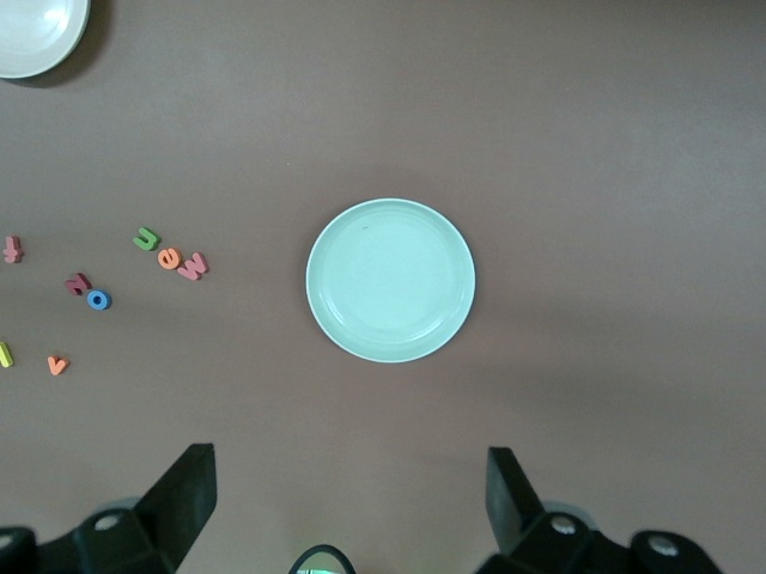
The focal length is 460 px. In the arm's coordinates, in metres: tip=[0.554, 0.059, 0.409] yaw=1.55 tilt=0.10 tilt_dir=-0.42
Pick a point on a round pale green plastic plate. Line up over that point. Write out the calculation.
Round pale green plastic plate: pixel (389, 272)
Spot straight below the gripper: (386, 268)
Offset right in the picture ~ 0.004 m
Offset up in the picture ~ -0.004 m
Picture right, in the arm's axes = (cos(yaw), sin(yaw)) = (cos(1.55), sin(1.55)) = (0.021, 1.000)
Picture up, in the arm's axes = (-sin(yaw), cos(yaw)) = (-1.000, 0.021)
Move = offset right * picture right + offset up * picture up = 0.004 * (0.021, 1.000) + (-0.004) * (-1.000, 0.021) = (0.004, 0.004) m
Target = tip + move = (0.554, 0.059) + (0.004, 0.004) = (0.558, 0.063) m
Distance to move = sqrt(0.004**2 + 0.004**2) = 0.006 m
Lined up before the move (within 0.02 m)? 0.006 < 0.02, so yes
